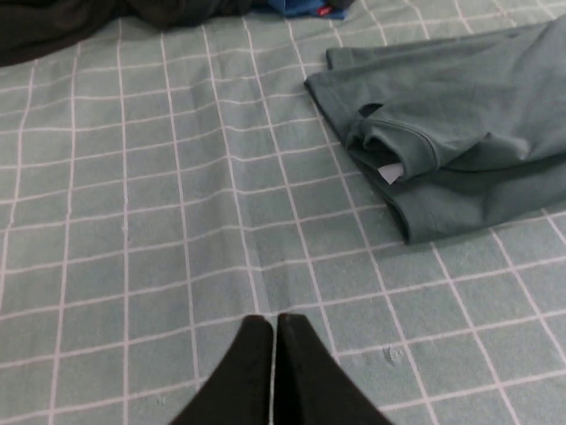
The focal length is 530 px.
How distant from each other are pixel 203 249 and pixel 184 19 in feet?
1.034

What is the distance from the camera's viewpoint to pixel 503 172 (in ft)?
1.395

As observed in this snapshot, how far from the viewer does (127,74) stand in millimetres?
562

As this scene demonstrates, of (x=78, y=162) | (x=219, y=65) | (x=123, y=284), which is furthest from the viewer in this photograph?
(x=219, y=65)

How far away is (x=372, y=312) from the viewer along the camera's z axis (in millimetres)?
374

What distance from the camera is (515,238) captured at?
1.342 ft

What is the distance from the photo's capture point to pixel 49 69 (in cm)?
57.3

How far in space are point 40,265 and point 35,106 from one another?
203 mm

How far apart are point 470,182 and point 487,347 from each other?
0.133m

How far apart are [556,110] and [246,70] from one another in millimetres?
292

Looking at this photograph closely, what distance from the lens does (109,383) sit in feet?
1.137

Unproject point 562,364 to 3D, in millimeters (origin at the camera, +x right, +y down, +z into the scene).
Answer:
(178, 97, 346)

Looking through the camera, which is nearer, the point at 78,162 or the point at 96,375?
the point at 96,375

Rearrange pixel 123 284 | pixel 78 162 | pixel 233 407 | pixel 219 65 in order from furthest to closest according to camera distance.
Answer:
pixel 219 65
pixel 78 162
pixel 123 284
pixel 233 407

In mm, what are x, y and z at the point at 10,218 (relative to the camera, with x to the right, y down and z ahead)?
(-229, 5, 441)

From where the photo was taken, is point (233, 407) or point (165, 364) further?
point (165, 364)

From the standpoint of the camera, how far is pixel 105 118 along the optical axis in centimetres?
51.9

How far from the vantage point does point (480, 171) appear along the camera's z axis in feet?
1.405

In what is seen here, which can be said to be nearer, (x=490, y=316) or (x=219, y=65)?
(x=490, y=316)

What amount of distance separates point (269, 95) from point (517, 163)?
0.781ft

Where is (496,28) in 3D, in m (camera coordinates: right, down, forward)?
(0.230, -0.199, 0.588)

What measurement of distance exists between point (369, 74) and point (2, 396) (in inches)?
16.56

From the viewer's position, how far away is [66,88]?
1.805ft
